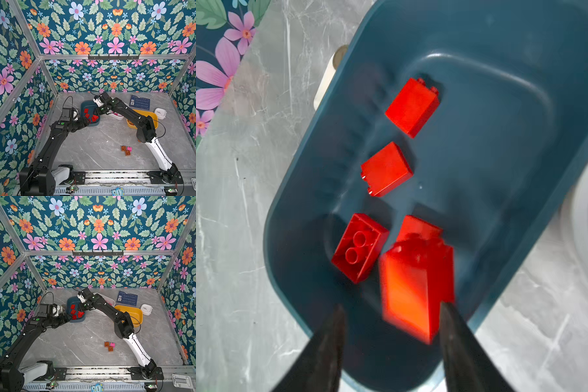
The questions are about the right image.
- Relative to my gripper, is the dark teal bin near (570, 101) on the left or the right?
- right
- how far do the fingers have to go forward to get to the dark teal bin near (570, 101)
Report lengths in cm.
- 8.7 centimetres
